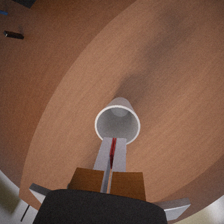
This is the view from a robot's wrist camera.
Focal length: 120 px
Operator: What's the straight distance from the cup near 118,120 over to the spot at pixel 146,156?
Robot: Roughly 0.146 metres.
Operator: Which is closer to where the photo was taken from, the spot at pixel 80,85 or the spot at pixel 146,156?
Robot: The spot at pixel 80,85.
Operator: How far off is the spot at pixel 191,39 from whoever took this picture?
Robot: Roughly 0.188 metres.
